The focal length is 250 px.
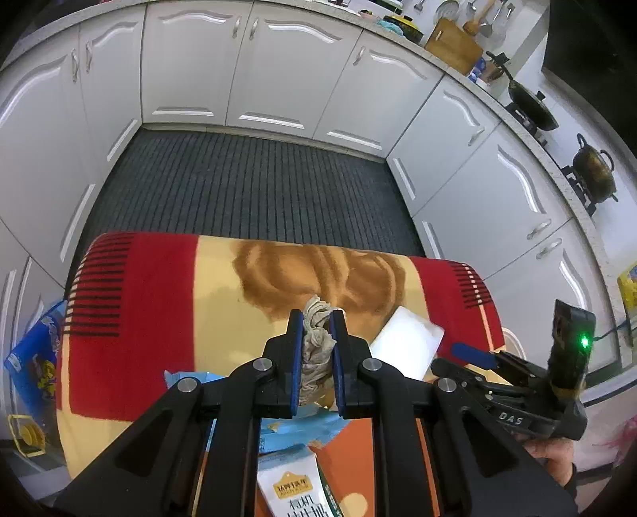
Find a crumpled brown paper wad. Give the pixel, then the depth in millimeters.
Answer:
(317, 346), 103 millimeters

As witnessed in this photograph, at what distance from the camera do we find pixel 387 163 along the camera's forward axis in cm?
139.5

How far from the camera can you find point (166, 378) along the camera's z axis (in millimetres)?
157

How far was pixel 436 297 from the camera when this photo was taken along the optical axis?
29.8 centimetres

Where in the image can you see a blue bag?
[34, 358]

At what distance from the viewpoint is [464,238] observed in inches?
32.94

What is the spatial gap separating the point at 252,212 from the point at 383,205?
2.161ft

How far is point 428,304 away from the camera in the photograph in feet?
0.944

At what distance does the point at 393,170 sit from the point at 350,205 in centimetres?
41.9

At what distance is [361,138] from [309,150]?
11.75 inches

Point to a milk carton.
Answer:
(295, 489)

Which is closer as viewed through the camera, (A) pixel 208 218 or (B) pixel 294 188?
(A) pixel 208 218

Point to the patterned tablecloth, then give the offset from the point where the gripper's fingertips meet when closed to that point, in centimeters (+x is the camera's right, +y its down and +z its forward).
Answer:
(159, 310), offset (-13.8, 1.0, 5.2)

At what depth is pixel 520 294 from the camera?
1.926 ft

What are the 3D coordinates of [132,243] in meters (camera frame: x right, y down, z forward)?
(-0.186, -0.017, 0.198)

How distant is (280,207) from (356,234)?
33.9 cm

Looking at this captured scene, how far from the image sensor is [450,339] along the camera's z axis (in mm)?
272

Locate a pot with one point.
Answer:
(593, 171)

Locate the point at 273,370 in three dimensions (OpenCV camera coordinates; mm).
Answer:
(-14, 37, 75)

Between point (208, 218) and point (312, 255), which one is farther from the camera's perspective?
point (208, 218)

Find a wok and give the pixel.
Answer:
(532, 105)

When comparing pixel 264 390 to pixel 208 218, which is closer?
pixel 264 390

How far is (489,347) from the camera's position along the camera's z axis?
0.291 metres
